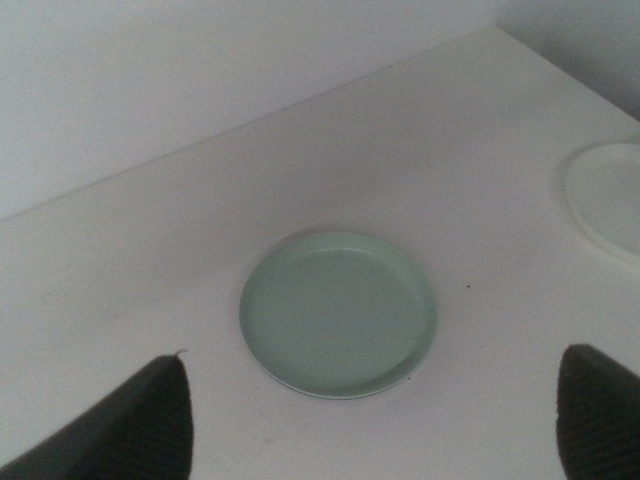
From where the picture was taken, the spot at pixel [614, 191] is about 690 millimetres away.
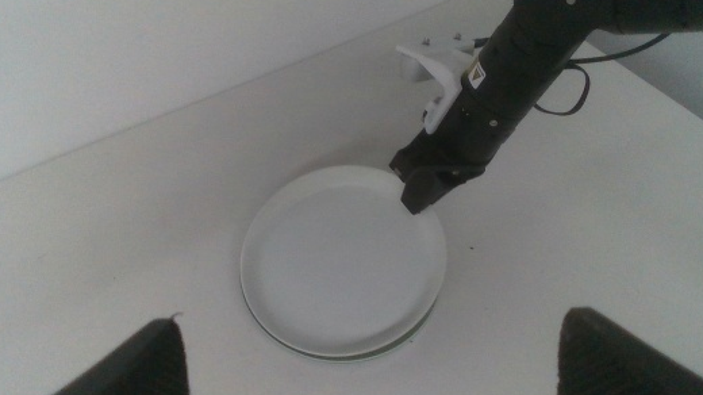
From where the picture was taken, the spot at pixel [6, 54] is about 577 millimetres away.
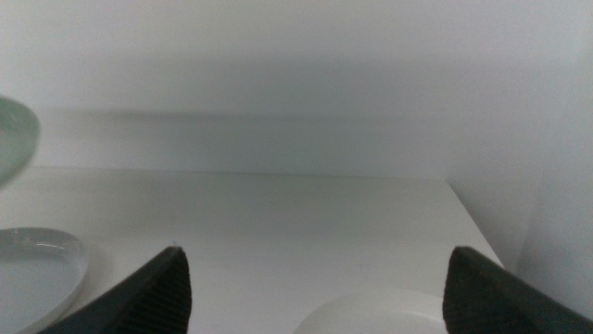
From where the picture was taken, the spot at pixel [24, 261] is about 422 millimetres away.
